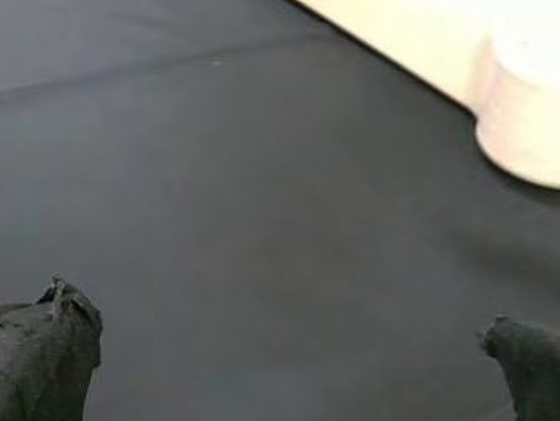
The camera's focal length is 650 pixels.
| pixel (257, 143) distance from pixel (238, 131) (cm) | 1 |
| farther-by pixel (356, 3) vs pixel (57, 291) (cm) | 23 |
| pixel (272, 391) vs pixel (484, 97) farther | pixel (484, 97) |
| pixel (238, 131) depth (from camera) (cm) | 27 |
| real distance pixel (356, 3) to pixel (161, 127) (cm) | 13 |
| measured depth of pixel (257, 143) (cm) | 26 |
